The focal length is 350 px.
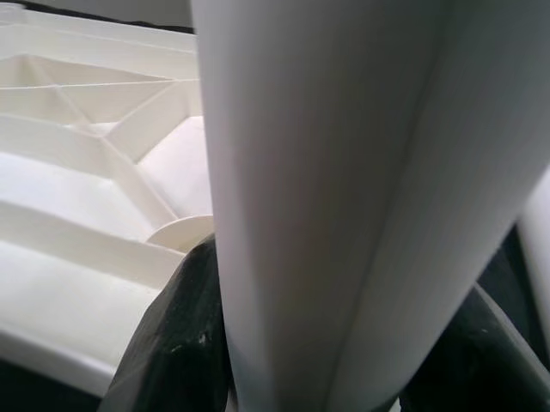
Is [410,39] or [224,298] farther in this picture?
[224,298]

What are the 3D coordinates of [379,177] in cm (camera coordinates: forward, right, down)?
(4.7, 1.4, -0.3)

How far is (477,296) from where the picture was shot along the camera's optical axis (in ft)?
0.206

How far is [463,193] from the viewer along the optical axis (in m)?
0.048

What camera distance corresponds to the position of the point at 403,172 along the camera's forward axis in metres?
0.046

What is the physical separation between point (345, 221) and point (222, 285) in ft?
0.078

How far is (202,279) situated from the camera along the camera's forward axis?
64 millimetres

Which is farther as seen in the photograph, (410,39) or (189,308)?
(189,308)

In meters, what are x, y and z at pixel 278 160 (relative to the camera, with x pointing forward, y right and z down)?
(0.048, 0.000, -0.006)

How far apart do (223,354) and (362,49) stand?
52 mm

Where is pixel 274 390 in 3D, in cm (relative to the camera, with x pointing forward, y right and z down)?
(6.0, 0.0, 3.3)

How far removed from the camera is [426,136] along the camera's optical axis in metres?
0.044

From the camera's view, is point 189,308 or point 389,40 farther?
point 189,308

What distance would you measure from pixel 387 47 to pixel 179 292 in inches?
1.97

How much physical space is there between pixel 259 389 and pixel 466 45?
0.060 meters

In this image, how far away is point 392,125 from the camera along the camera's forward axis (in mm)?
43

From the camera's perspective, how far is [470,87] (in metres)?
0.041

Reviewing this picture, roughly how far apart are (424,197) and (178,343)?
4.3 cm

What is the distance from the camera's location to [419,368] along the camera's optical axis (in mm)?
61

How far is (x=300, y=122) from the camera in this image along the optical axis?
45 millimetres
